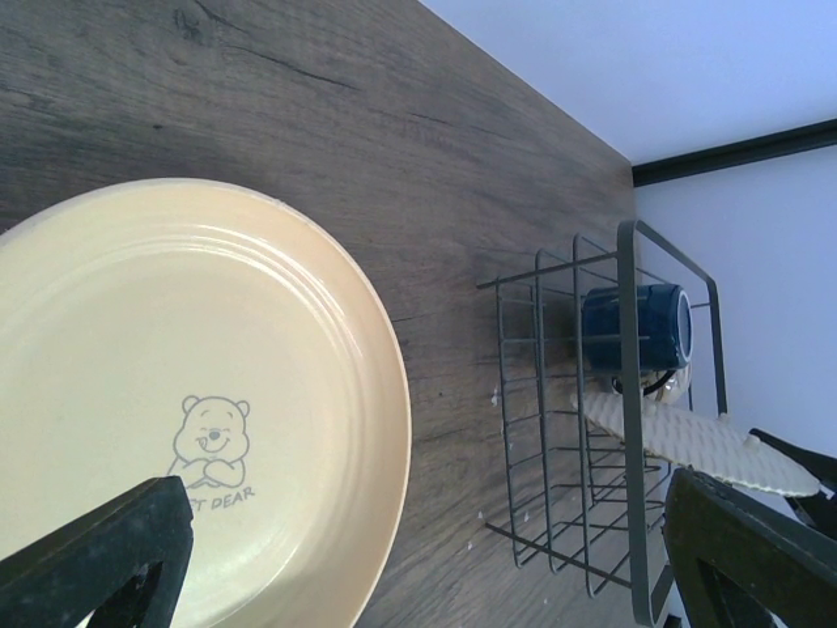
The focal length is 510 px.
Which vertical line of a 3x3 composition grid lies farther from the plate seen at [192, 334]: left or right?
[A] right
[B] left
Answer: A
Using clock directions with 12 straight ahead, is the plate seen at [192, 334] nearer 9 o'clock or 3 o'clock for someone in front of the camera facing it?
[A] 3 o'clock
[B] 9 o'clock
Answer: A
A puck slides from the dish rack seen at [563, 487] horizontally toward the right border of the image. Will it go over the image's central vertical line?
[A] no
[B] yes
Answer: A
